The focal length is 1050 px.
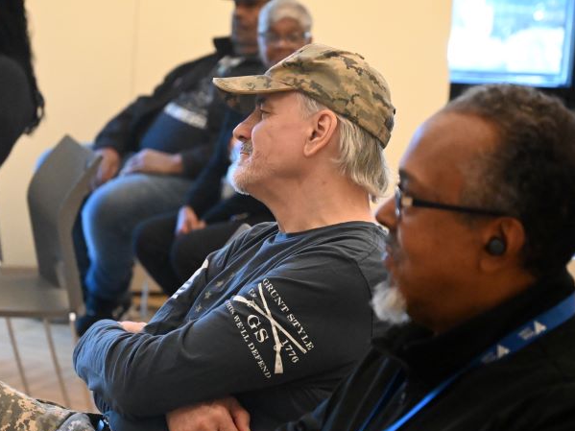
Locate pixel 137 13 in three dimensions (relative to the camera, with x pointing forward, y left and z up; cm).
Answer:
(494, 71, 95)

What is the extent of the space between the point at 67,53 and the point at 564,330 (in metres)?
4.14

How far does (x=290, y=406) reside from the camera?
159 centimetres

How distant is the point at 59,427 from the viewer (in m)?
1.77

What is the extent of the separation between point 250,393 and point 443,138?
64 cm

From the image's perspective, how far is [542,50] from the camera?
5.75 metres

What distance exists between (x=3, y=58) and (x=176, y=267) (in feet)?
3.09

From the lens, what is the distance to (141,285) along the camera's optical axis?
5026mm

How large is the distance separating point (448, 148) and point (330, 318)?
509mm

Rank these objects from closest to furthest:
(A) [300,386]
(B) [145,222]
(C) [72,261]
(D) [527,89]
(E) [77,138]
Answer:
(D) [527,89]
(A) [300,386]
(C) [72,261]
(B) [145,222]
(E) [77,138]

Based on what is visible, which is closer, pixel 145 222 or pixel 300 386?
pixel 300 386

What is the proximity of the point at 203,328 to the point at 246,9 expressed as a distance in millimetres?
2838

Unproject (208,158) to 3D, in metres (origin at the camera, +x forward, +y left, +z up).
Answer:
(4.19, 0.32, 0.23)

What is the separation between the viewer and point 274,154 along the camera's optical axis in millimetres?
1797

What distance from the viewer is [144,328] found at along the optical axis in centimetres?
180

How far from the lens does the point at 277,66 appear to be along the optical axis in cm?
180

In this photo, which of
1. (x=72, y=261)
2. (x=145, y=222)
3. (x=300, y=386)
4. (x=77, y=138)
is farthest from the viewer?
(x=77, y=138)

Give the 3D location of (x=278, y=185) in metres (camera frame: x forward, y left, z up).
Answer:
(1.80, 0.01, 0.05)

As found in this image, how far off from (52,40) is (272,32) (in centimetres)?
145

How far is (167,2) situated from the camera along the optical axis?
16.2ft

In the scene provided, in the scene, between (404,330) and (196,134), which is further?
(196,134)

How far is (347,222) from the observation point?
176 centimetres

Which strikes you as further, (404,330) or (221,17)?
(221,17)
